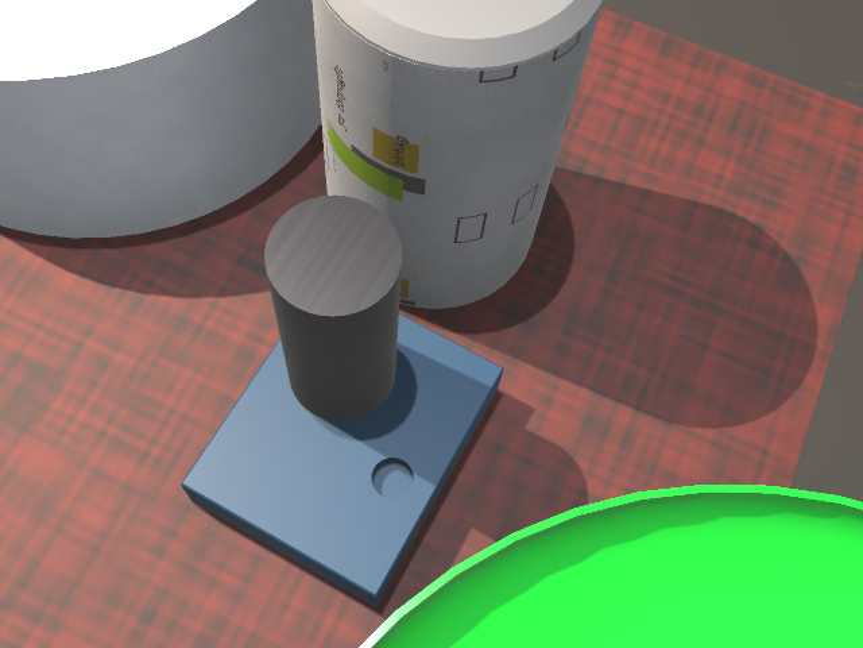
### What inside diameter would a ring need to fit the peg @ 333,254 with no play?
3.0 cm

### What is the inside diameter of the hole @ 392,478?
1.1 cm

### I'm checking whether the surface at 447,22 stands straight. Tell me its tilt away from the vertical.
90°

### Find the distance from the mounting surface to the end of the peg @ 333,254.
6.9 cm

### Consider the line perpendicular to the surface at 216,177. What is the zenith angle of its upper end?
89°

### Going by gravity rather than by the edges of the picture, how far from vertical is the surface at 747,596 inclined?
66°

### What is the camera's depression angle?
65°

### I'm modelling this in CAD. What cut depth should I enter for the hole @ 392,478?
0.5 cm

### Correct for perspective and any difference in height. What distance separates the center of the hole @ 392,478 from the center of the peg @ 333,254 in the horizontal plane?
3.4 cm

